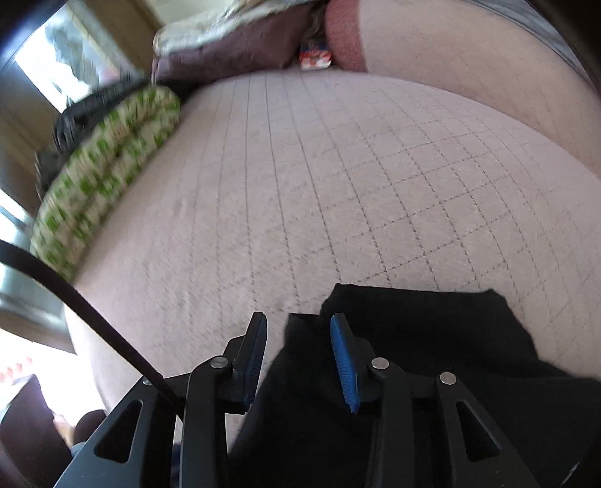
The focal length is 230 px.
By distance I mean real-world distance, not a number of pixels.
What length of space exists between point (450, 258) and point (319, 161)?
15.7 cm

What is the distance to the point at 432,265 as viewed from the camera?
153 mm

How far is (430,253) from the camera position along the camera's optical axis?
0.157 m

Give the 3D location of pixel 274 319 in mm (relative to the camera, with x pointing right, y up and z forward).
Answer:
(-17, -47, 172)

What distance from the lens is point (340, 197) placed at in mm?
199

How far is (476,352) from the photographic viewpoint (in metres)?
0.111

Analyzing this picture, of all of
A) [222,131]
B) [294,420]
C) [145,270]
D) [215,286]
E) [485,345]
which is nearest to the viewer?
[485,345]

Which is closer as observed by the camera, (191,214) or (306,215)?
(306,215)

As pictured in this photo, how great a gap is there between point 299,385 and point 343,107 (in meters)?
0.316

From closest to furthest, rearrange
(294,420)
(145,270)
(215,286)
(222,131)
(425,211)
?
(294,420) < (425,211) < (215,286) < (145,270) < (222,131)

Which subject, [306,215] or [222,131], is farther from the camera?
[222,131]

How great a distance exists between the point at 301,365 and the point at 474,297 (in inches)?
5.28

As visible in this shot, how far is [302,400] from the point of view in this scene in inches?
5.53

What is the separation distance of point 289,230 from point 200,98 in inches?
18.46

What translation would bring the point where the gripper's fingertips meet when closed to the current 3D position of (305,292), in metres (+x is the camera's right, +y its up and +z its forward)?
(0.005, 0.011, 0.046)

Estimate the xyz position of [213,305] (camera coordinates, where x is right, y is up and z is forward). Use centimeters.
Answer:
(-7.3, -4.2, 19.1)

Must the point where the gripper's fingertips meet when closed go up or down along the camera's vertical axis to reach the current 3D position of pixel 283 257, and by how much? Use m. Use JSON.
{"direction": "up", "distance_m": 0.037}

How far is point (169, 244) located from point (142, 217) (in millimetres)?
106

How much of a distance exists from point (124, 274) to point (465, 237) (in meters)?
0.384

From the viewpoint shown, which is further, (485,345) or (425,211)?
(425,211)

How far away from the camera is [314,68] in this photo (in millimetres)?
321

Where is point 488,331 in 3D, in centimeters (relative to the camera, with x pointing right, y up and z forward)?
(13.1, -5.0, 11.1)

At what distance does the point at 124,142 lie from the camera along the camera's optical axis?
25.0 centimetres

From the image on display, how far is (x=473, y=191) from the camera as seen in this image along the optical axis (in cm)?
16.2

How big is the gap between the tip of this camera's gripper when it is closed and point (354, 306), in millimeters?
48

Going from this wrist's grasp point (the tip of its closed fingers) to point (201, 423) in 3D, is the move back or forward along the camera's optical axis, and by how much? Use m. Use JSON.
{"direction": "back", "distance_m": 0.082}

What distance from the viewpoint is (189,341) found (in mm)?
182
